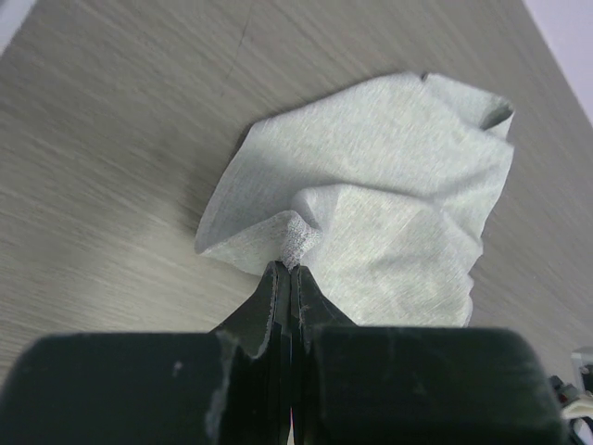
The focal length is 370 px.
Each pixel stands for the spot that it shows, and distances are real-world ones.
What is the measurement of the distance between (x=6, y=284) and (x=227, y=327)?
0.771ft

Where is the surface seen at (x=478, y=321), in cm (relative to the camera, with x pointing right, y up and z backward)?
(25.9, -13.8, -51.6)

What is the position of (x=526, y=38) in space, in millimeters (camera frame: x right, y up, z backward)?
(298, 242, -468)

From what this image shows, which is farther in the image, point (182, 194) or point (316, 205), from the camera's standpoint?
point (316, 205)

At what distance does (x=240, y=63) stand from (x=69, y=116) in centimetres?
13.0

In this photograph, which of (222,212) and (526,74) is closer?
(222,212)

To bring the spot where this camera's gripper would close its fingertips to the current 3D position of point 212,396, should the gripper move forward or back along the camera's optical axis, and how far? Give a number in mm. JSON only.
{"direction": "back", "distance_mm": 119}

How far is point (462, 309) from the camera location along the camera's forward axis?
433 mm

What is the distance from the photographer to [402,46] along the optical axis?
36.8cm

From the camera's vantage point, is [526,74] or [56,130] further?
[526,74]

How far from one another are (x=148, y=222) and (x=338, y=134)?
0.188 m

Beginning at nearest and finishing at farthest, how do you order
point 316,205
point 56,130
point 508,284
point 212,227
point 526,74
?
point 56,130 < point 212,227 < point 316,205 < point 526,74 < point 508,284

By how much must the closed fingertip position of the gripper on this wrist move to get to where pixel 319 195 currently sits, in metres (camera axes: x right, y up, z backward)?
(0.023, 0.045, -0.179)

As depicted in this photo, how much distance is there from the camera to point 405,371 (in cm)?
3.2

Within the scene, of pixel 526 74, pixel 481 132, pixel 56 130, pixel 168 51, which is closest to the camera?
pixel 56 130

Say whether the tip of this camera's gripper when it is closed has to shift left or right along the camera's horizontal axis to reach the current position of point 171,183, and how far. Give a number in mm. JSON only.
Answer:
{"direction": "left", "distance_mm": 93}

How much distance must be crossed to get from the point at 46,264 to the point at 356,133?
0.918ft

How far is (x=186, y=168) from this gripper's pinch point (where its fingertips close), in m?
0.168

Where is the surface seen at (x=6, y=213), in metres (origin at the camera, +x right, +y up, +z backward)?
(-0.187, 0.007, -0.231)

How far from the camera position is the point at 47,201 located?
241 millimetres

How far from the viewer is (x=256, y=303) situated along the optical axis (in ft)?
0.316

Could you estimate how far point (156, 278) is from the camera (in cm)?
28.4

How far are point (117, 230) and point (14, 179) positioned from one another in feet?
0.226

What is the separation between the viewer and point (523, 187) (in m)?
0.520

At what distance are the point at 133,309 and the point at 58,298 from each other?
0.167 ft

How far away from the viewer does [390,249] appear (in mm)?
379

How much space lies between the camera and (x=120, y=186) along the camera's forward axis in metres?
0.262
